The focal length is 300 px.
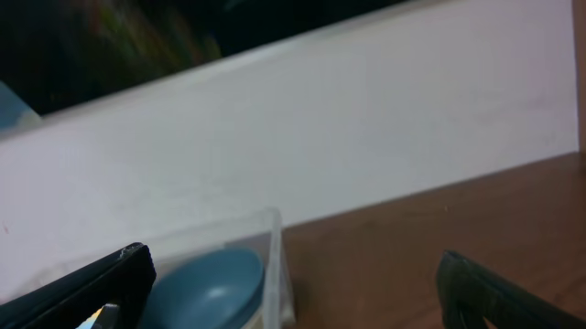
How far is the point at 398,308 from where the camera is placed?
0.37m

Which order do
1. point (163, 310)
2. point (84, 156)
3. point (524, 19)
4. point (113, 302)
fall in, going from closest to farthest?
point (113, 302) → point (163, 310) → point (524, 19) → point (84, 156)

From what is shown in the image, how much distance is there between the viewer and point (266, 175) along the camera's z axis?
624mm

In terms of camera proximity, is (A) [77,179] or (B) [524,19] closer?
(B) [524,19]

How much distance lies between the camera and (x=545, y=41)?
1.813ft

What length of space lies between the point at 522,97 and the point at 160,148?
735mm

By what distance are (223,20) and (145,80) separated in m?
0.22

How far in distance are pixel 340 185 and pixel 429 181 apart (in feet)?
0.62

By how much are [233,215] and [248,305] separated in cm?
35.0

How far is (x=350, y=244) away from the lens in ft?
1.75

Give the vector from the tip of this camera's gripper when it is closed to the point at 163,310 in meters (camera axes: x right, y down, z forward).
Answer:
(-0.157, 0.148, 0.271)

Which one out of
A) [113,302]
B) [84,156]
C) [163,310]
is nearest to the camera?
[113,302]

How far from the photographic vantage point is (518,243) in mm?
411

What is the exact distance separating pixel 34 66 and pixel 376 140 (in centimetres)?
77.3

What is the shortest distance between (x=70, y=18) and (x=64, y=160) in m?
0.30

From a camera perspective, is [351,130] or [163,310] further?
[351,130]

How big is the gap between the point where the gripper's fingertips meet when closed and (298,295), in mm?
387

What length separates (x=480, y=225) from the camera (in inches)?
18.72

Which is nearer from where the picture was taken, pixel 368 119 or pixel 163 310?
pixel 163 310

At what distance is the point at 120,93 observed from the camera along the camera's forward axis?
2.047 ft

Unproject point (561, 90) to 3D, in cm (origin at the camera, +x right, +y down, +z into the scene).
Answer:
(53.0, -14.2, 57.5)

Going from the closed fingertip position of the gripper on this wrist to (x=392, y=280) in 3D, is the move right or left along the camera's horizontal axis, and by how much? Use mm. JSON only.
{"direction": "right", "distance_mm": 144}

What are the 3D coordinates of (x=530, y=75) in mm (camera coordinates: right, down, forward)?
(465, -170, 569)

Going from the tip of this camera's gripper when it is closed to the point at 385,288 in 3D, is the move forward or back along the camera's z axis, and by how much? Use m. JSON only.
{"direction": "forward", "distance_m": 0.312}

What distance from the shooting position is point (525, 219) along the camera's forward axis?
455 mm

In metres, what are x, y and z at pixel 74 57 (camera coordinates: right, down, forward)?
(-0.478, -0.236, 0.652)

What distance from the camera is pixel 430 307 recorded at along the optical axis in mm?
354
